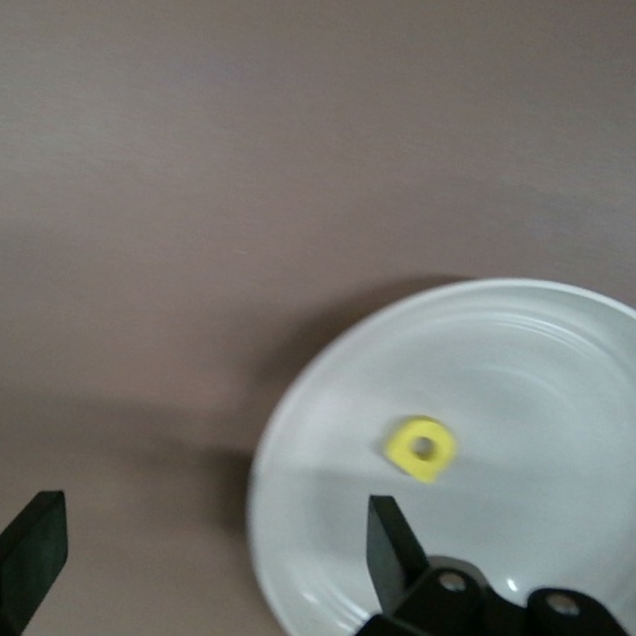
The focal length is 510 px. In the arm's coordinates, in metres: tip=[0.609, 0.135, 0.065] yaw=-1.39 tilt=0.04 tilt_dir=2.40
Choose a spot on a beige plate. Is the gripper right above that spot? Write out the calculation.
Beige plate: at (570, 345)
Where the gripper would land: (234, 430)
Offset right in the image ≈ 0.141 m
Offset up in the image ≈ 0.041 m
Image right, in the arm's axes = (cos(yaw), sin(yaw)) = (cos(-1.39), sin(-1.39)) = (0.180, -0.984)
Image up, in the arm's axes = (-sin(yaw), cos(yaw)) = (0.984, 0.180)
Move = offset right × image right + offset up × image up = 0.141 × (0.180, -0.984) + 0.041 × (0.984, 0.180) = (0.066, -0.131) m
Target = tip + move = (0.609, 0.135) + (0.066, -0.131) = (0.675, 0.004) m
Length of the move = √(0.066² + (-0.131)²) = 0.147 m
Lined up (within 0.02 m)? 0.147 ≥ 0.02, so no
